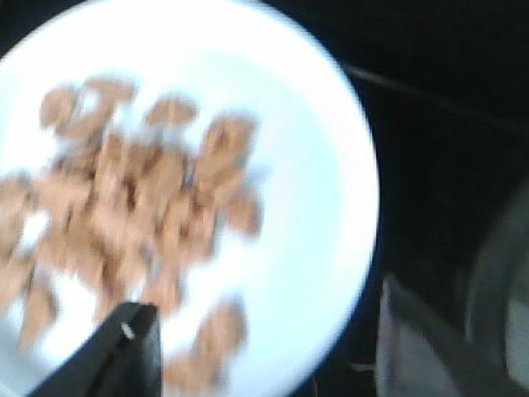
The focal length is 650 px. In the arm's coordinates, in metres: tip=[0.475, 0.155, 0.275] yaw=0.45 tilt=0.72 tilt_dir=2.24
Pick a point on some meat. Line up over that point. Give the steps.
Meat: at (118, 214)
Where the gripper would land: (343, 372)
Offset right in the image ≈ -0.087 m
Offset up in the image ≈ 0.065 m
Image right, in the arm's axes = (cos(yaw), sin(yaw)) = (cos(0.45), sin(0.45)) = (0.900, 0.435)
Image up, in the arm's axes = (-sin(yaw), cos(yaw)) = (-0.435, 0.900)
Move = offset right · image right + offset up · image up = -0.087 · (0.900, 0.435) + 0.065 · (-0.435, 0.900) = (-0.107, 0.021) m
Target = tip + move = (0.475, 0.155) + (-0.107, 0.021) = (0.368, 0.176) m
Distance to move = √((-0.107)² + 0.021²) = 0.109 m
Lined up already (within 0.02 m)? 0.109 ≥ 0.02, so no
